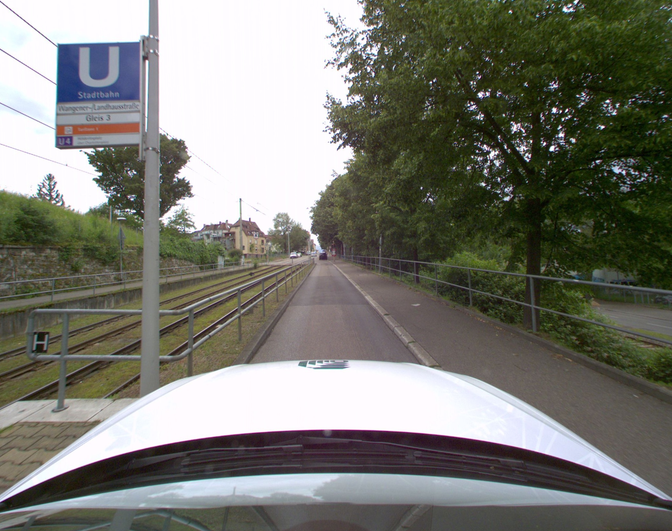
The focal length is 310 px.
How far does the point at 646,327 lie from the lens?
2776cm

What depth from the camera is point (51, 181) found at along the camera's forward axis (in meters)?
59.7

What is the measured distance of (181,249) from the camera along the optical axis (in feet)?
87.7

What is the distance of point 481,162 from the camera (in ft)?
23.2

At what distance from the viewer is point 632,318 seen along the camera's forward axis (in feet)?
105

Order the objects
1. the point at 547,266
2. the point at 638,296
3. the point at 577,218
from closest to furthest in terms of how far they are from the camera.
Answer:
the point at 577,218 < the point at 547,266 < the point at 638,296

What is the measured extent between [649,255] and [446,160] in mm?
3770

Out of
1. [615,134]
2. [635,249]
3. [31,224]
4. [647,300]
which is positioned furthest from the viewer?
[647,300]

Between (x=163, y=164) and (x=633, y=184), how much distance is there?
7.53 metres

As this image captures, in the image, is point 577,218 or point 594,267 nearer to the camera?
point 577,218

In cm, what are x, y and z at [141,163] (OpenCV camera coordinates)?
(-166, -86, 247)

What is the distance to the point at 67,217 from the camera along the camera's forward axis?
17167mm

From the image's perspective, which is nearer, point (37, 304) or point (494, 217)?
point (494, 217)

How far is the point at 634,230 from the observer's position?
18.9ft

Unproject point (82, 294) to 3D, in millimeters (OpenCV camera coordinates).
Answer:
(-11775, 1321, 13667)

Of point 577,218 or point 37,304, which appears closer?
point 577,218

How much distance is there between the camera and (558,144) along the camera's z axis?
16.8 ft

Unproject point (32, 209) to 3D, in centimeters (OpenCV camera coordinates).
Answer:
(-1354, -247, 1274)

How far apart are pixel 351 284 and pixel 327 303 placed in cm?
510

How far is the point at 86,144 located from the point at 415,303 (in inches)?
288

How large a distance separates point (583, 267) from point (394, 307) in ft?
13.8

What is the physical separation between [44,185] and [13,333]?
7366 cm

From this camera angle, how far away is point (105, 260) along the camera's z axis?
16.9 m
